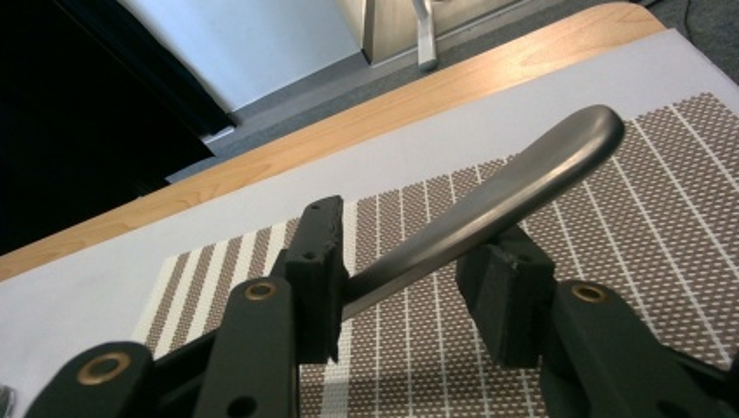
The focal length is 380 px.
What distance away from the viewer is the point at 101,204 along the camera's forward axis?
1355 mm

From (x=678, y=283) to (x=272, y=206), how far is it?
19.5 centimetres

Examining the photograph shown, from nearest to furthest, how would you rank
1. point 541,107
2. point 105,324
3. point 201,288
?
point 541,107 < point 201,288 < point 105,324

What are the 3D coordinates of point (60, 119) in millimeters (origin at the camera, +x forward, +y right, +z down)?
(1222, -1000, -292)

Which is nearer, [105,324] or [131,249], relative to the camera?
[105,324]

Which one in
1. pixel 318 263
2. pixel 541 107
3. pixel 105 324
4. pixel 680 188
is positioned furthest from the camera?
pixel 105 324

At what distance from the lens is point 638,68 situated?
166 millimetres

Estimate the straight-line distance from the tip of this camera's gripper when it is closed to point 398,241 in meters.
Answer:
0.060

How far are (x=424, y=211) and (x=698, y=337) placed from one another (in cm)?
10.2

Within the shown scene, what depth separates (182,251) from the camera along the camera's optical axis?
253 mm

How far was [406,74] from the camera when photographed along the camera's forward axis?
1460 millimetres

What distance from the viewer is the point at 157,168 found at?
1.416 metres

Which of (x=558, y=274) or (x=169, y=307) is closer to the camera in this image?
(x=558, y=274)

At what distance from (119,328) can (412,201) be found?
0.660 ft

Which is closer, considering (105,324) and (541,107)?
(541,107)

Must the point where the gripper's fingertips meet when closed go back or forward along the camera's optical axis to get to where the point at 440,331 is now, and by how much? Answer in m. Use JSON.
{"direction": "forward", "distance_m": 0.026}

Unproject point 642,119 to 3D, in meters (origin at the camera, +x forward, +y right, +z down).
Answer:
(0.150, 0.110, -0.036)

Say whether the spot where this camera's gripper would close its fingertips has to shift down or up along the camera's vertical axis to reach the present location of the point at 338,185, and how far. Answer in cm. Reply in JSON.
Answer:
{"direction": "up", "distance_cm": 2.1}

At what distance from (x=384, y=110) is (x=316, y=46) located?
147.3cm

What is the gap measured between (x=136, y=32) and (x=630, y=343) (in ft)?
6.270

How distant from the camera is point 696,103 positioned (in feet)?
0.472

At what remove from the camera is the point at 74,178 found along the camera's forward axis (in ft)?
4.249

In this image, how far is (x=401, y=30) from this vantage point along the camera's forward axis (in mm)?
1686

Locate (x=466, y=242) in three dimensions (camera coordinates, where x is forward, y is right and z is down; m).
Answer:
(0.081, 0.021, 0.007)

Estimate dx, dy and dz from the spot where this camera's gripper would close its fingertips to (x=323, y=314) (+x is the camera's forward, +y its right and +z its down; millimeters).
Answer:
(-32, -18, 14)

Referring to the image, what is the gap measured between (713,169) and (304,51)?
1.670 meters

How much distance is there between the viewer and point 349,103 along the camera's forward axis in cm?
153.4
